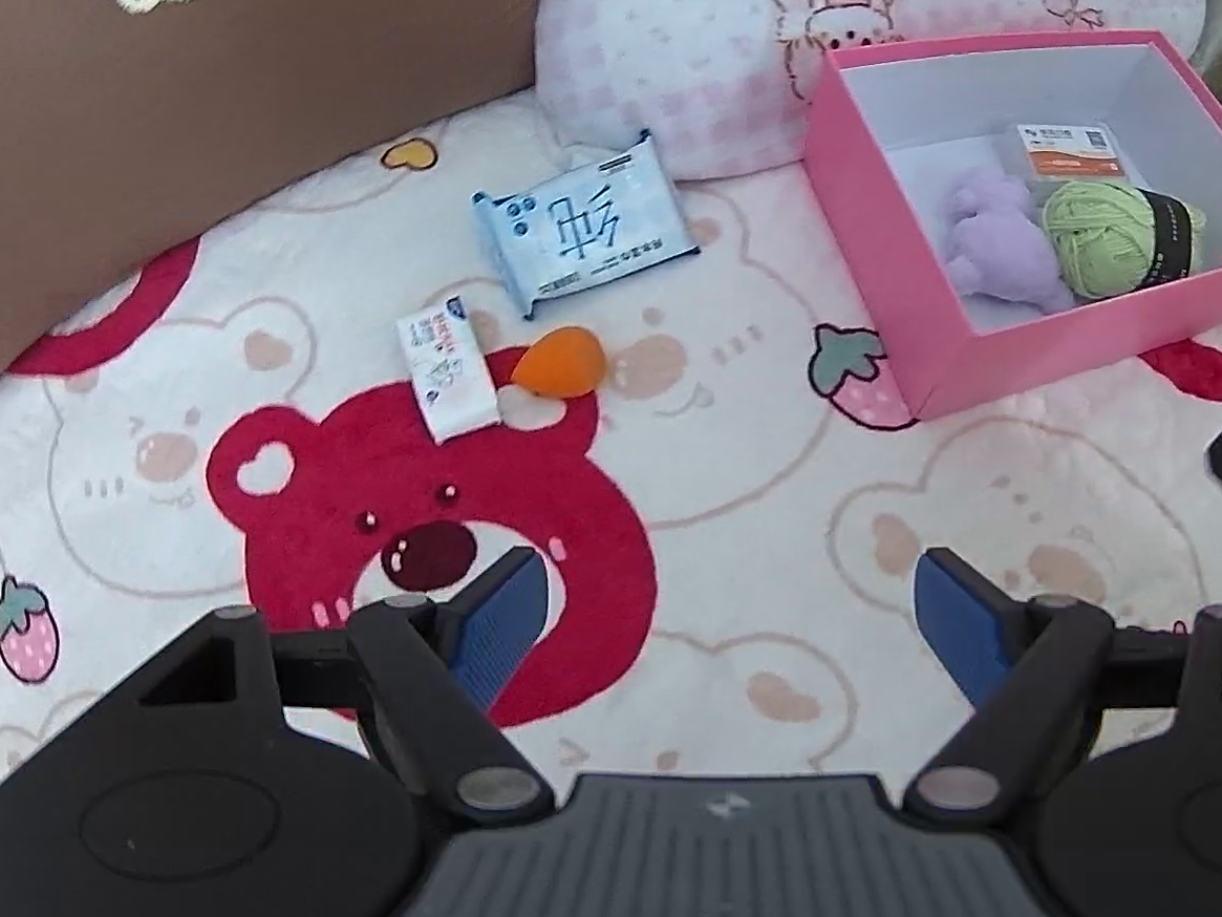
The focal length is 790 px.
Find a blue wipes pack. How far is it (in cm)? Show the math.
Location: (583, 233)
Endpoints: (494, 260), (673, 188)
Apparent size = sqrt((673 - 494)^2 + (260 - 188)^2) = 193 px
Real size ≈ 11.8 cm
Depth = focal length * real size / apparent size = 790 * 11.8 / 193 = 48.3 cm
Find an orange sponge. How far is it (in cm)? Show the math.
Location: (562, 364)
Endpoints: (517, 363), (606, 363)
Apparent size = 606 - 517 = 89 px
Real size ≈ 5.0 cm
Depth = focal length * real size / apparent size = 790 * 5.0 / 89 = 44.4 cm
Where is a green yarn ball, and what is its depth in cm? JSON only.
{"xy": [1116, 236], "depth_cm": 43.4}
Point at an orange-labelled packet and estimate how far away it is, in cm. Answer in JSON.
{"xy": [1069, 152], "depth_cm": 51.0}
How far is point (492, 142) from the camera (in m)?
0.509
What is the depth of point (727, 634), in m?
0.391
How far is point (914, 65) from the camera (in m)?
0.457
